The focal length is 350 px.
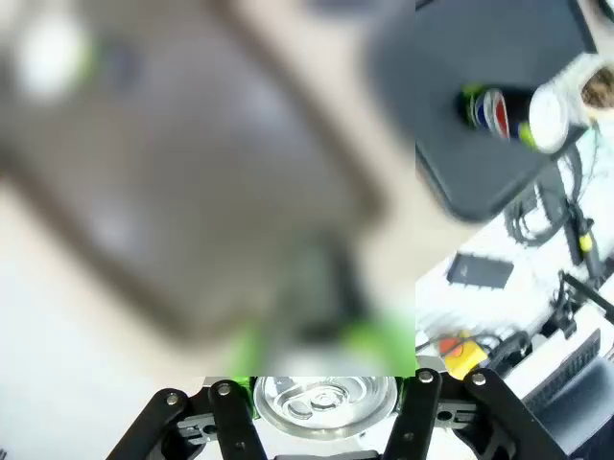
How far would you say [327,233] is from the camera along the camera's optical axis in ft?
1.195

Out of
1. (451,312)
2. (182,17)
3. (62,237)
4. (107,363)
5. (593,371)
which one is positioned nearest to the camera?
(182,17)

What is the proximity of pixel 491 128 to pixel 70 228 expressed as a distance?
43.7cm

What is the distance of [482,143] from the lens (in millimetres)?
354

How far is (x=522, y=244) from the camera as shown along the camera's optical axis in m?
0.630

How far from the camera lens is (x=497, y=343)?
0.736m

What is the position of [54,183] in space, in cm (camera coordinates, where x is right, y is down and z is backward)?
(-26.6, -6.6, -28.1)

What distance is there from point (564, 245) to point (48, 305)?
1000 millimetres

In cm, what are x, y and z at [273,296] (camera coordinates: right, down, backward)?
(-4.5, 5.5, -38.6)

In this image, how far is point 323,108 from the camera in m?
0.308

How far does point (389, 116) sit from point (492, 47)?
0.509 feet

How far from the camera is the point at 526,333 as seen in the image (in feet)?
2.464

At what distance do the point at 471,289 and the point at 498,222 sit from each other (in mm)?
148

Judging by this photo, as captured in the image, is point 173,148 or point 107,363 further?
point 107,363

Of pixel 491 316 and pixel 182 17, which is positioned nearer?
pixel 182 17

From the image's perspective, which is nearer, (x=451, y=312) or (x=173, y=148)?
(x=173, y=148)

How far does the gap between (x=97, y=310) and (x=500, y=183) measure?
513 millimetres

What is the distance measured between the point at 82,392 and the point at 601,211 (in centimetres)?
114.4

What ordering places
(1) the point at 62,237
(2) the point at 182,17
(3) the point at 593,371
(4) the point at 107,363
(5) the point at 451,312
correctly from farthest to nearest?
(3) the point at 593,371, (5) the point at 451,312, (4) the point at 107,363, (1) the point at 62,237, (2) the point at 182,17

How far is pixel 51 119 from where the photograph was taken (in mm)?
254

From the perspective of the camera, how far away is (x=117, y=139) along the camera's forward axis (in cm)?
28.0

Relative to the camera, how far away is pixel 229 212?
0.334 meters

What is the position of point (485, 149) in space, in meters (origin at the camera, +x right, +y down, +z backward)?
(0.199, -0.114, -0.358)
